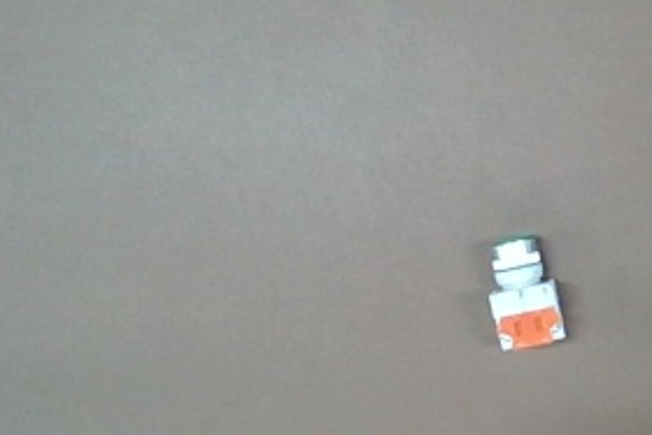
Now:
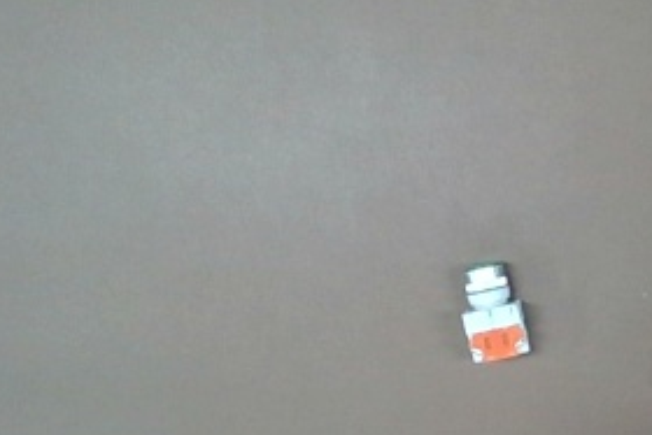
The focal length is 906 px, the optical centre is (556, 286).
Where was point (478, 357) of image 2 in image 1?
[507, 343]
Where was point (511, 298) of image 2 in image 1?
[544, 277]
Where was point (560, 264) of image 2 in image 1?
[600, 238]
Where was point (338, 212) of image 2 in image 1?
[349, 180]
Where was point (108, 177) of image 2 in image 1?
[89, 140]
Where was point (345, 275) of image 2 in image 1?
[356, 251]
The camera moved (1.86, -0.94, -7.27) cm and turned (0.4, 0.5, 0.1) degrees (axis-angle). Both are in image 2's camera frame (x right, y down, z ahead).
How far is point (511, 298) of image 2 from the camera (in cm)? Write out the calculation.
In image 1: (544, 277)
Lens distortion: small
With the camera's turn undone = (544, 277) rotated by (-0.4, -0.5, -0.1) degrees = (536, 283)
Disparity in x = 536 - 511 = 25 px
Pixels from centre = 536 - 556 = -20 px
Depth = (focal length · move right - pixels from centre · move ahead) / disparity = (906 · 1.86 - (-20) · (-7.27)) / 25 = (1685.16 - 145.4) / 25 = 1539.76 / 25 = 61.6 cm
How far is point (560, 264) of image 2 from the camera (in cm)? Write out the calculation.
In image 1: (600, 238)
Lens distortion: small
With the camera's turn undone = (600, 238) rotated by (-0.4, -0.5, -0.1) degrees = (592, 244)
Disparity in x = 592 - 560 = 32 px
Pixels from centre = 592 - 556 = 36 px
Depth = (focal length · move right - pixels from centre · move ahead) / disparity = (906 · 1.86 - 36 · (-7.27)) / 32 = (1685.16 - (-261.72)) / 32 = 1946.88 / 32 = 60.8 cm
